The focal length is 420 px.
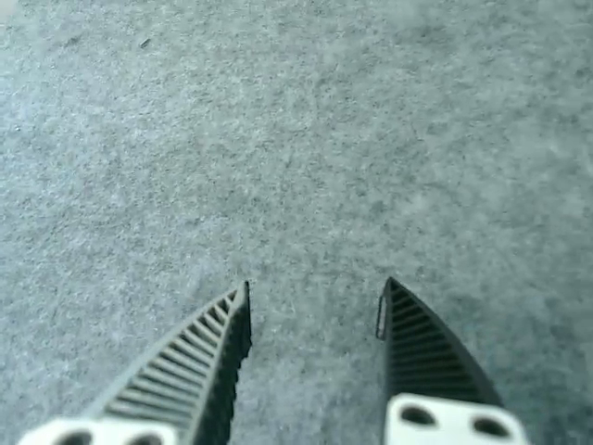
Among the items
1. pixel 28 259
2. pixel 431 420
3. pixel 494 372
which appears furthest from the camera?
pixel 28 259

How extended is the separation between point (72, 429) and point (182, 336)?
0.030m

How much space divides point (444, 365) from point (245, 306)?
0.054m

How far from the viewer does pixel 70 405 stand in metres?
0.171

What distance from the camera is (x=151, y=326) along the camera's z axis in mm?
175

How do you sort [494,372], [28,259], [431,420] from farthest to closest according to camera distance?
[28,259], [494,372], [431,420]

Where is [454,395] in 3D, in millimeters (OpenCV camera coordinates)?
(31, 33, 80)

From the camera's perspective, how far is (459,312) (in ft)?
0.501

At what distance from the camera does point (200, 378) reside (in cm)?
8.7

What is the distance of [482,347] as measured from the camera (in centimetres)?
14.8

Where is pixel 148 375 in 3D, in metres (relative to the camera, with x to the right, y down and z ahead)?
(-0.029, 0.031, 0.087)

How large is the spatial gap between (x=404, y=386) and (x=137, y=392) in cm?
5.3

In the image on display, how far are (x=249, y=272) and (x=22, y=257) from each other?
0.377 feet

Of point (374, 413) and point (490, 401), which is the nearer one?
point (490, 401)

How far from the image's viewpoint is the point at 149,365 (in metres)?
0.090

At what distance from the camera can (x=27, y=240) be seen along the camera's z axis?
20.5cm

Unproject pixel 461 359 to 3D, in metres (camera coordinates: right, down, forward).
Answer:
(0.037, 0.029, 0.090)

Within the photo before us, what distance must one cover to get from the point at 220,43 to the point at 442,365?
0.646ft

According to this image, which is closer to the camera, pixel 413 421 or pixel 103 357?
pixel 413 421

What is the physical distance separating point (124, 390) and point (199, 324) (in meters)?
0.024

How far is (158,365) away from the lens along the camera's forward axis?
0.090 meters

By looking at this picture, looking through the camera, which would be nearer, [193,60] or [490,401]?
[490,401]

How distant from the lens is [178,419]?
0.253ft
